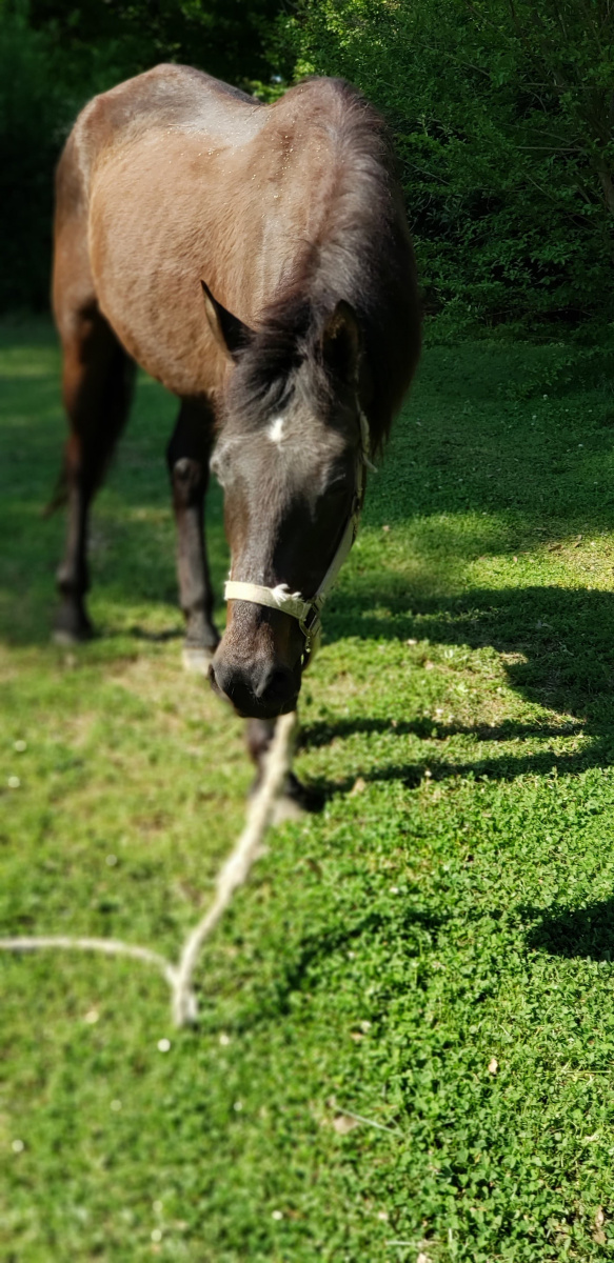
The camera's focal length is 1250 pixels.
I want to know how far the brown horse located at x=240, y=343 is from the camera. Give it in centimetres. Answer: 225.9 centimetres
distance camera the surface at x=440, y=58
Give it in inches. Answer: 73.0 inches
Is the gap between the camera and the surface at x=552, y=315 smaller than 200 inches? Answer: yep
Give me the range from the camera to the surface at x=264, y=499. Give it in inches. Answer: 89.2 inches
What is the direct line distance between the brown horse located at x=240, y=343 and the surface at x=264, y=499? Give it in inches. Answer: 11.2 inches
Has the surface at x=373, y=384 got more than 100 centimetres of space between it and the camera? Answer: yep
